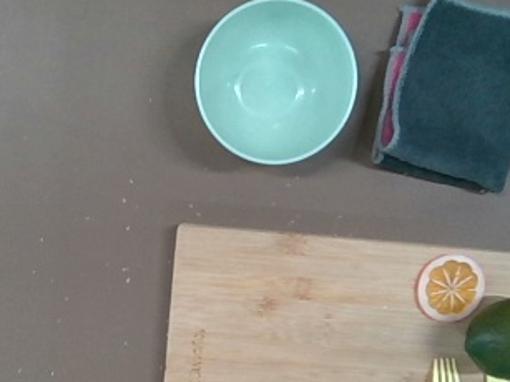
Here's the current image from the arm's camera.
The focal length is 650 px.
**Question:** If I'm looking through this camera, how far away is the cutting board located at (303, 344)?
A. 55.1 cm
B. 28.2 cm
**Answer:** A

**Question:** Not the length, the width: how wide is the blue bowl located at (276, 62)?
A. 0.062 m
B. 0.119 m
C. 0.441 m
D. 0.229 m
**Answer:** B

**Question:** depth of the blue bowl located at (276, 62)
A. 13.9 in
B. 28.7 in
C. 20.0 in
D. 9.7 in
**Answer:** C

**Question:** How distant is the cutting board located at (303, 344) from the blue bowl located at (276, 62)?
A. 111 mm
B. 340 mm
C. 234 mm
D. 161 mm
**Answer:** C

